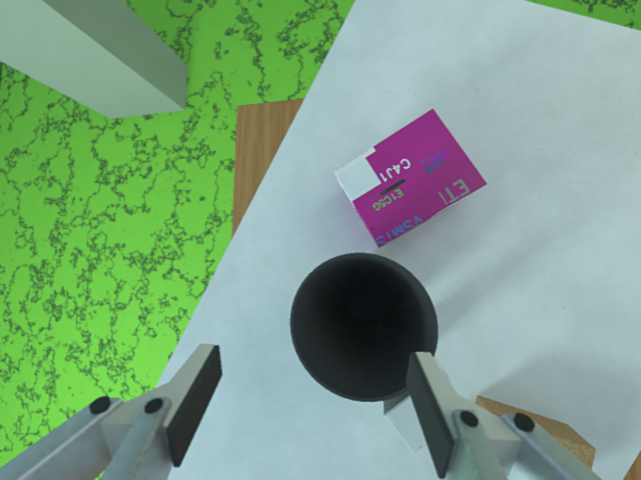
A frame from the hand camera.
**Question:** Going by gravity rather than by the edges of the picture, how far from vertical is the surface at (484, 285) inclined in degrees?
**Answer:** 90

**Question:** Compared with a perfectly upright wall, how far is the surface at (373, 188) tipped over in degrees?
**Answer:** 90

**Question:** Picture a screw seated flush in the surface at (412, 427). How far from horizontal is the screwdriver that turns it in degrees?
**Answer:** 90

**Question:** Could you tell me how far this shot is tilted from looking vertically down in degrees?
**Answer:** 13

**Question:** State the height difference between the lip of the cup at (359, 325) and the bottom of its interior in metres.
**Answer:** 0.12

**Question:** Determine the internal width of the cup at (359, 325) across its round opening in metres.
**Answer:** 0.08

